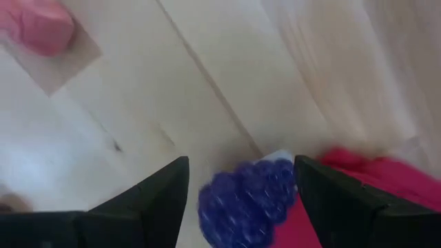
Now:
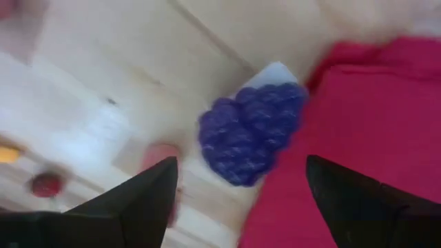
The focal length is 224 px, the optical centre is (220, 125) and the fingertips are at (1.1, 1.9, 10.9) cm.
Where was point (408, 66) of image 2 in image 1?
[387, 181]
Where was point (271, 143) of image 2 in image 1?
[268, 217]
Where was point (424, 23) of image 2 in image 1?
[397, 149]
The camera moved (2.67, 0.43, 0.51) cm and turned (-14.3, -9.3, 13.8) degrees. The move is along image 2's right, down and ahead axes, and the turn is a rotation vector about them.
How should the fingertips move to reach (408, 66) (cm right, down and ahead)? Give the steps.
Same point in image 1: (387, 181)
Lens distortion: small
Corrected for the turn = (387, 181) rotated by (14.3, 9.3, -13.8) degrees = (453, 77)
Disparity in x = 453 - 408 = 45 px
Pixels from centre = 453 - 220 = 233 px
Depth = (focal length · move right - pixels from centre · move ahead) / disparity = (224 · 2.67 - 233 · 0.51) / 45 = (598.08 - 118.83) / 45 = 479.25 / 45 = 10.7 cm
Right of the camera = (x - centre x) · depth / focal length = (408 - 220) · 10.7 / 224 = 9.0 cm
Down from the camera = (y - centre y) · depth / focal length = (66 - 125) · 10.7 / 224 = -2.8 cm
Offset = (right, down, depth) - fingertips = (9.0, -2.8, 10.7) - (1.1, 1.9, 10.9) = (7.9, -4.7, -0.2) cm
Between the fingers? no
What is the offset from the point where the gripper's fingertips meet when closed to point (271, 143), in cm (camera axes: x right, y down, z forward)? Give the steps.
Same point in image 1: (268, 217)
Lens distortion: small
Corrected for the turn = (268, 217) rotated by (14.3, 9.3, -13.8) degrees = (318, 142)
Disparity in x = 318 - 271 = 47 px
Pixels from centre = 318 - 220 = 98 px
Depth = (focal length · move right - pixels from centre · move ahead) / disparity = (224 · 2.67 - 98 · 0.51) / 47 = (598.08 - 49.98) / 47 = 548.1 / 47 = 11.7 cm
Right of the camera = (x - centre x) · depth / focal length = (271 - 220) · 11.7 / 224 = 2.7 cm
Down from the camera = (y - centre y) · depth / focal length = (143 - 125) · 11.7 / 224 = 0.9 cm
Offset = (right, down, depth) - fingertips = (2.7, 0.9, 11.7) - (1.1, 1.9, 10.9) = (1.6, -1.0, 0.8) cm
Between the fingers? maybe
